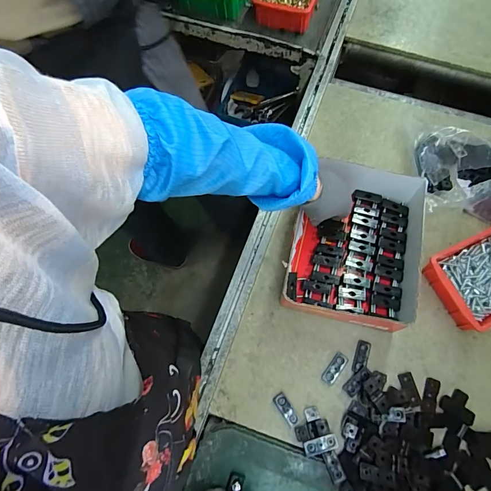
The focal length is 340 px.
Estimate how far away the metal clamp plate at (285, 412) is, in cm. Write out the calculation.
Edge pixels: (276, 394), (296, 425)
True size ≈ 5.6 cm
Apparent size = √((296 − 276)² + (425 − 394)²) = 37 px
Depth = focal length × true size / apparent size = 340 × 5.6 / 37 = 51.5 cm
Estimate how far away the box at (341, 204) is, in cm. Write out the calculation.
Edge pixels: (375, 168), (344, 321)
True size ≈ 26.3 cm
Apparent size = √((375 − 344)² + (321 − 168)²) = 156 px
Depth = focal length × true size / apparent size = 340 × 26.3 / 156 = 57.3 cm
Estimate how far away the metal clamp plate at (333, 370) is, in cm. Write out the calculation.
Edge pixels: (344, 354), (324, 382)
True size ≈ 5.4 cm
Apparent size = √((344 − 324)² + (382 − 354)²) = 34 px
Depth = focal length × true size / apparent size = 340 × 5.4 / 34 = 54.0 cm
